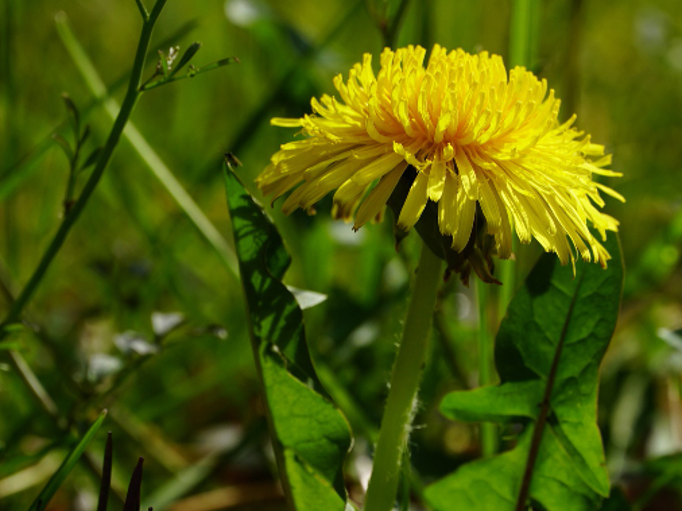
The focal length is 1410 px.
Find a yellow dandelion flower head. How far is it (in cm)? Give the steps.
Location: (450, 153)
Opposite edges: (275, 123), (617, 193)
Apparent size = sqrt((617 - 275)^2 + (193 - 123)^2) = 349 px
Physical size: about 4.0 cm
Depth = focal length * physical size / apparent size = 1410 * 4.0 / 349 = 16.2 cm
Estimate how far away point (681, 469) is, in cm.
21.3
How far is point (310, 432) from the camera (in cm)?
17.8
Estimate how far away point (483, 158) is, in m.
0.164
